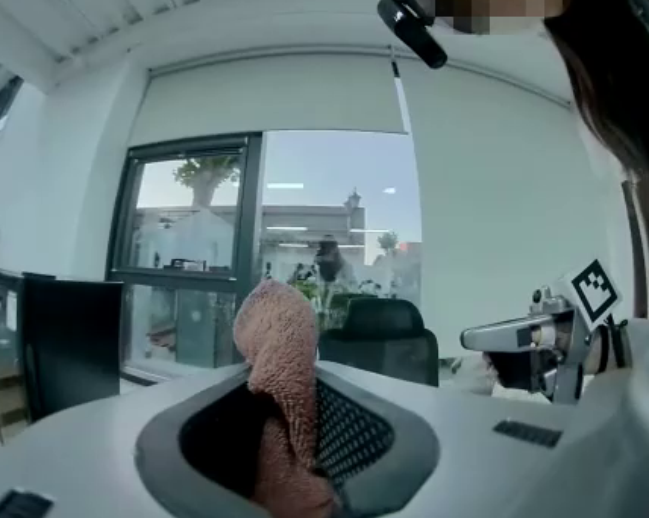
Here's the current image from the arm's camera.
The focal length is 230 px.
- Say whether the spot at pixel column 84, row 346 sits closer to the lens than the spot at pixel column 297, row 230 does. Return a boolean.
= True
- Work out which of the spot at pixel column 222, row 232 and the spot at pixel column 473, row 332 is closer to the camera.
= spot at pixel column 473, row 332
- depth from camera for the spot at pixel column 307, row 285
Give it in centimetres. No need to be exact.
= 122
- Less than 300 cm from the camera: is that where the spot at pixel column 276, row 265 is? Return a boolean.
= True
